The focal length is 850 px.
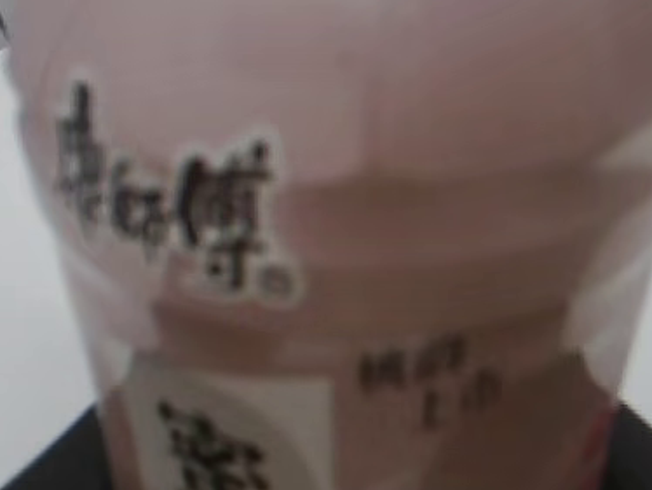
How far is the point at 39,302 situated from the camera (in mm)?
259

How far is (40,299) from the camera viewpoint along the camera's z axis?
260 millimetres

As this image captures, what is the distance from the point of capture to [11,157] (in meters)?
0.313

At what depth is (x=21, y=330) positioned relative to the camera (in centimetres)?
25.2

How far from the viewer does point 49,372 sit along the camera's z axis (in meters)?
0.240

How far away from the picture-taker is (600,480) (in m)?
0.093
